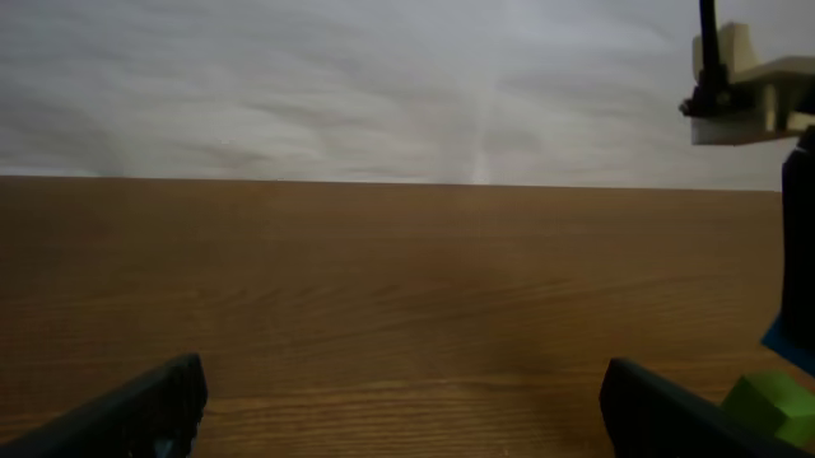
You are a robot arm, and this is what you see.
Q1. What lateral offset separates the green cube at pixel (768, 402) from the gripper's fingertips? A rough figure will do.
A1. Centering the tool tip on the green cube at pixel (768, 402) calls for a sideways translation of 18 centimeters right.

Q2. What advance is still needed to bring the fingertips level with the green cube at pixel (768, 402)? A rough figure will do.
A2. The axial distance from the jaws to the green cube at pixel (768, 402) is 9 centimeters.

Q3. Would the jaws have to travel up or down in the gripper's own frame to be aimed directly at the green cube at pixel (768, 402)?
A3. In the end effector's frame, the vertical direction toward the green cube at pixel (768, 402) is down.

